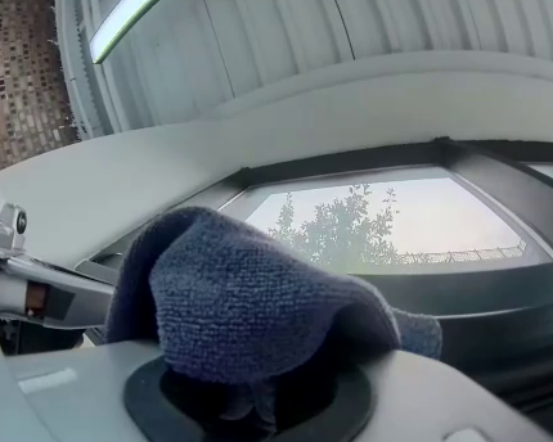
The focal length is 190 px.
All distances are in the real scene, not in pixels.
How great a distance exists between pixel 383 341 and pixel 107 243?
0.565 metres

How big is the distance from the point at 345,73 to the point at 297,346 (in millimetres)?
1013

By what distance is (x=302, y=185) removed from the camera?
915 millimetres

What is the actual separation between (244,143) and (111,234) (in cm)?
74.2

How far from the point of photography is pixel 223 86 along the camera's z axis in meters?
1.070

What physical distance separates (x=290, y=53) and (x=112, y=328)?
4.188ft

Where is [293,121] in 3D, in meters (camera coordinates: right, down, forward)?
(0.083, -0.446, 0.826)

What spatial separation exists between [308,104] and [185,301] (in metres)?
0.907

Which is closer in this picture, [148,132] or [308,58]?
[148,132]

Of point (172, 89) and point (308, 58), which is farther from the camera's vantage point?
point (172, 89)

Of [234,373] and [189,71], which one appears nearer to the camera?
[234,373]

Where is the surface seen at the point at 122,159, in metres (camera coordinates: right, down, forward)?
(-0.418, -0.174, 0.430)

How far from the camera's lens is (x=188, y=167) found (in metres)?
0.670

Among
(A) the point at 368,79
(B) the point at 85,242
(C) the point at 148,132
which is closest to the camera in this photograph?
(B) the point at 85,242

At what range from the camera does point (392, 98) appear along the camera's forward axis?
660 millimetres

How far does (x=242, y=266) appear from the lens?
62mm

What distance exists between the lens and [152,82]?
1157 mm

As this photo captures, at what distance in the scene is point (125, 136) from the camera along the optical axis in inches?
17.08

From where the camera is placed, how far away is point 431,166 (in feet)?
2.224

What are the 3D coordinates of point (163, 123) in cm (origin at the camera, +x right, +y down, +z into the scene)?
(-88.1, -79.1, 131.8)

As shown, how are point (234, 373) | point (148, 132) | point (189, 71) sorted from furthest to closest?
point (189, 71) → point (148, 132) → point (234, 373)

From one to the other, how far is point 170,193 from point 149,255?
23.96 inches

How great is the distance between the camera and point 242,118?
886 mm
